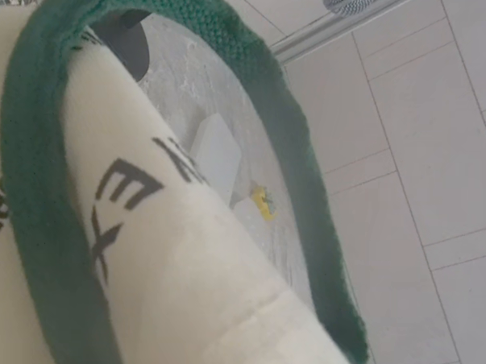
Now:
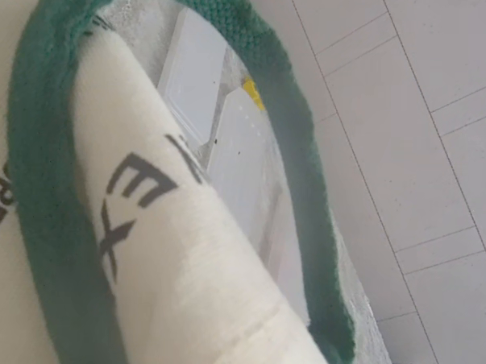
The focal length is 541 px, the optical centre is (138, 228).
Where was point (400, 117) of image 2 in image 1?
[394, 246]
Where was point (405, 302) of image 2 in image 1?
out of view
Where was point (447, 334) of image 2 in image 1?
out of view
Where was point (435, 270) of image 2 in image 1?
out of view
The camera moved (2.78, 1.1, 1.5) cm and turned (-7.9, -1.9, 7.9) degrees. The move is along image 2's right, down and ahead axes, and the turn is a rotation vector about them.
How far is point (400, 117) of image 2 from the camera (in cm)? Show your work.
Match in image 1: (394, 246)
Lens distortion: small, but non-square pixels can throw off triangulation
Estimated depth ~ 85.5 cm
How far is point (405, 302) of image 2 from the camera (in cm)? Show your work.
Match in image 1: out of view, so can't triangulate
Estimated depth ~ 91.8 cm
